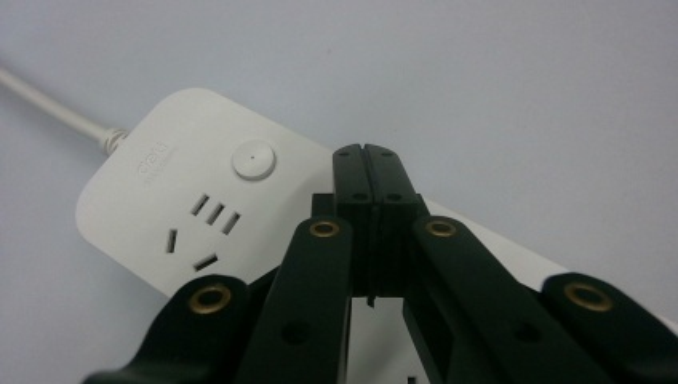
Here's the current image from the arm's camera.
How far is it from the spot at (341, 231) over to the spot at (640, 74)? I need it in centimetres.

Best guess: 18.8 cm.

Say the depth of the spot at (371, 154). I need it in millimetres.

That's 107 mm.

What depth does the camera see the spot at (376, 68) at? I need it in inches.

Approximately 6.8 in.

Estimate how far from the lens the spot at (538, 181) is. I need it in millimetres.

Somewhere near 149 mm.

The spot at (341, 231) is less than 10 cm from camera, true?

Yes.

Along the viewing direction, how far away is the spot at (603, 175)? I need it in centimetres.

It's about 15.0 cm away.

